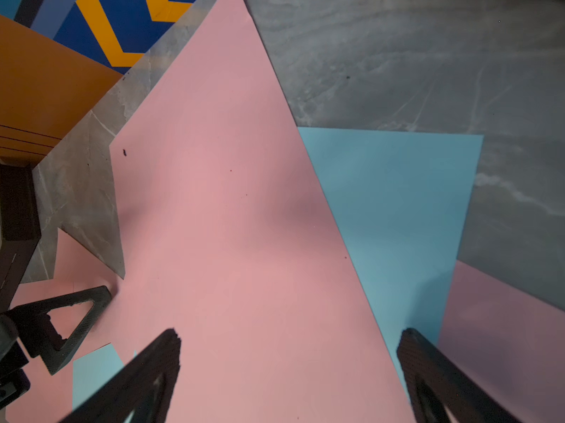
Q1. In which direction, right or left, would the light blue paper @ (x=397, y=179) travel across the frame if it were brought toward the middle?
A1. Left.

Q2. Would the part of the light blue paper @ (x=397, y=179) survive a crop that discards the right half of the image?
A2. No.

